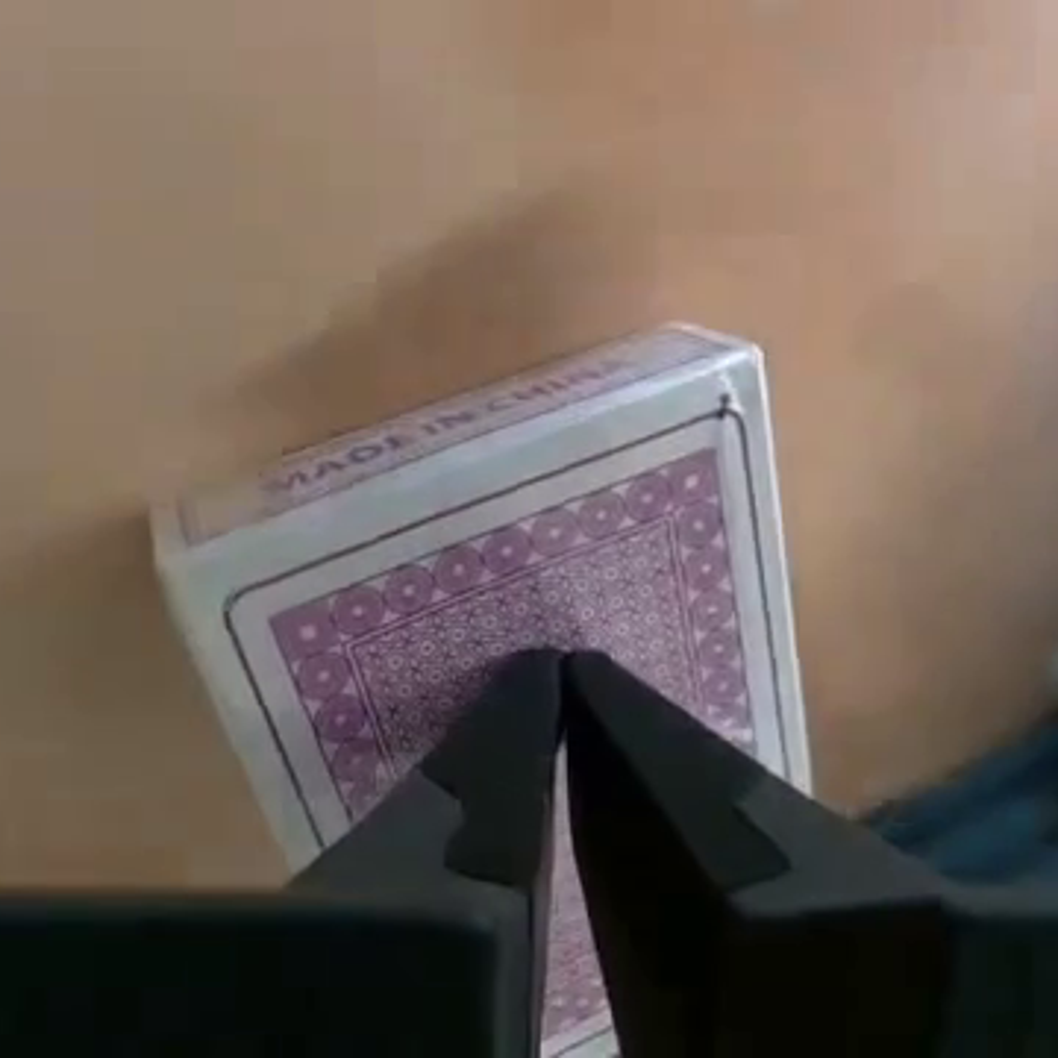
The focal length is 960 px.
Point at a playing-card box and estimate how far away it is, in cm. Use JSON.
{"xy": [545, 515], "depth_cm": 9.4}
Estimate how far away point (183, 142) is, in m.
0.085
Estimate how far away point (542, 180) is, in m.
0.095
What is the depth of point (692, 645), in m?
0.105
